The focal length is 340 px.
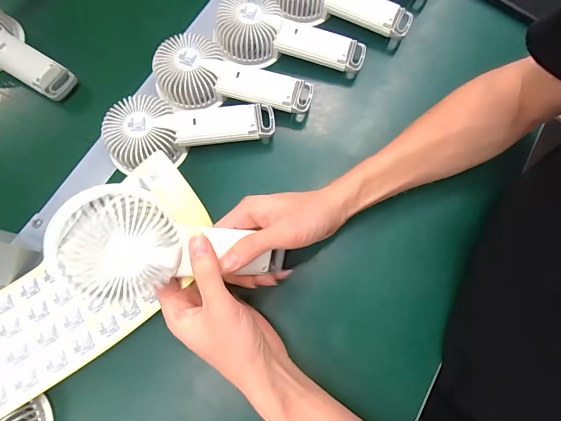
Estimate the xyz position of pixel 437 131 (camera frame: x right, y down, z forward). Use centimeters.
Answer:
(15.2, -7.7, 32.7)

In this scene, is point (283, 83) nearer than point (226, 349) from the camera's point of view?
No

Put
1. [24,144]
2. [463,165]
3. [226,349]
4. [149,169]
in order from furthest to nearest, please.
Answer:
[24,144] → [463,165] → [149,169] → [226,349]

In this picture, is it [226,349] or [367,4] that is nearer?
[226,349]

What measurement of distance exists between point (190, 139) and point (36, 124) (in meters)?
0.196

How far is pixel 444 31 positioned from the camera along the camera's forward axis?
420 mm

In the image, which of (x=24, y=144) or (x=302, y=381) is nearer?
(x=302, y=381)

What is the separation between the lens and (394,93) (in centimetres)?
42.1

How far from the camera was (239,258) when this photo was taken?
0.867 ft

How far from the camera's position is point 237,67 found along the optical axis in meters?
0.371

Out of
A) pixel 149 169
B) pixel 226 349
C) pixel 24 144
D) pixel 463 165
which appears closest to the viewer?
pixel 226 349

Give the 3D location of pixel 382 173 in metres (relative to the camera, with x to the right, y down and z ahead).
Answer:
(0.095, -0.035, 0.316)

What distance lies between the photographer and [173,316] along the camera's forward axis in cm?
26.8

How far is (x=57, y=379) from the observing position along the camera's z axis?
0.955ft

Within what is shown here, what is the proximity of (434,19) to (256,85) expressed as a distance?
0.814ft

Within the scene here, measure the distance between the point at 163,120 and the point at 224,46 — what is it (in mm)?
121

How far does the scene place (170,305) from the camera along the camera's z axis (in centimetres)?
27.4

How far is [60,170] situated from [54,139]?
3.8 cm

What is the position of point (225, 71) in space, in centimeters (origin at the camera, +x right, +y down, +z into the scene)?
(-6.0, -15.1, 36.8)

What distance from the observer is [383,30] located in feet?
1.344

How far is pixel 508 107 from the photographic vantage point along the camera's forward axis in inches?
12.46

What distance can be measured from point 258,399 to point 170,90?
1.029 feet

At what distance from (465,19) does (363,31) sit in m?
0.133
